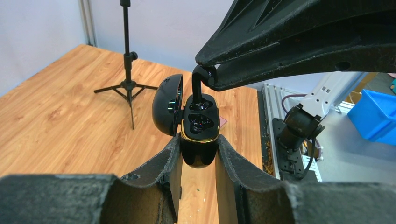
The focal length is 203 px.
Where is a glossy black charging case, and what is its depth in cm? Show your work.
Position in the image: (200, 122)
Endpoints: (161, 83), (216, 150)
Apparent size = √((216 - 161)² + (150 - 83)²) = 87 px
True size ≈ 5.2 cm
Depth = focal length · true size / apparent size = 203 · 5.2 / 87 = 12.1 cm
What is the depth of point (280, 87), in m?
0.84
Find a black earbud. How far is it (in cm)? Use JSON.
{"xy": [198, 87], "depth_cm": 12.8}
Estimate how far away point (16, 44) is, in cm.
53.0
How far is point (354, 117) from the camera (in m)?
0.75
